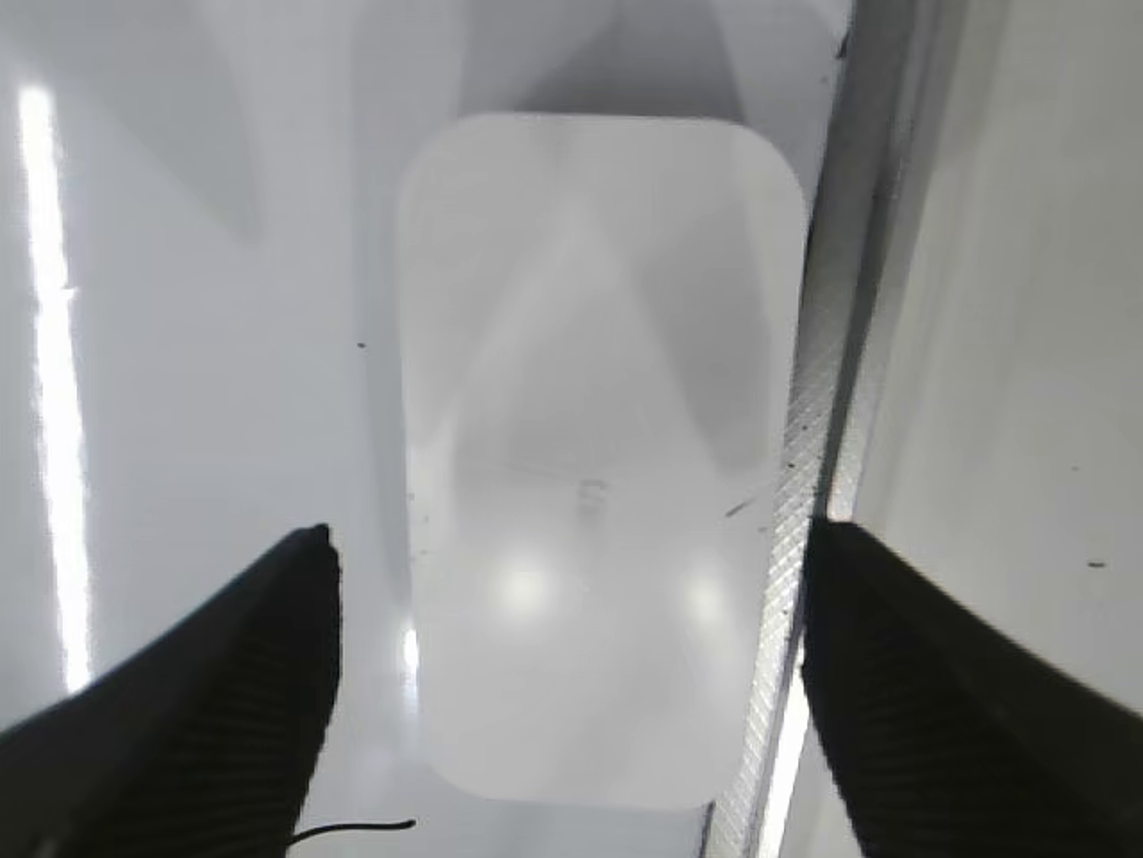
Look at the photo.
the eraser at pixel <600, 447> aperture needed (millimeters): 58
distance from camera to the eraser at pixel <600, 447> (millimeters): 136
